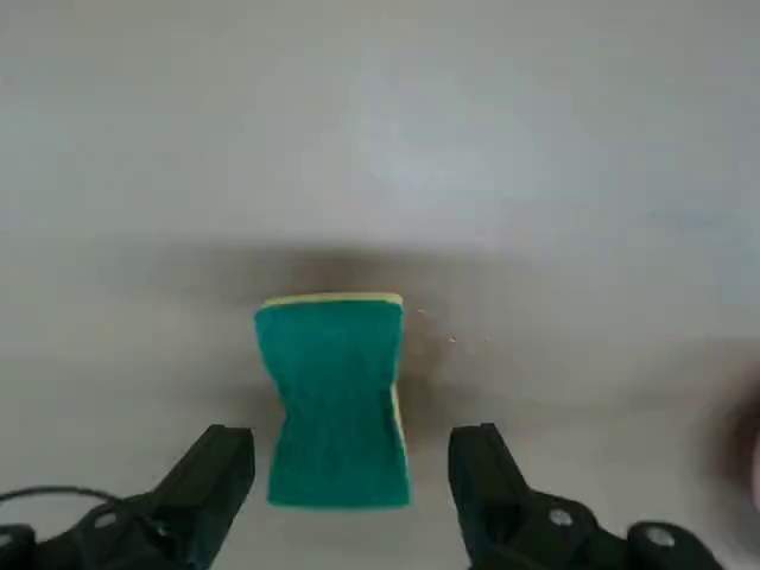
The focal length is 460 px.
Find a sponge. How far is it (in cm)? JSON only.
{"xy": [330, 347], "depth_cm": 21.1}
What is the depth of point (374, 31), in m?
0.217
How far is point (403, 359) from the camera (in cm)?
24.2
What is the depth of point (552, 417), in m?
0.247
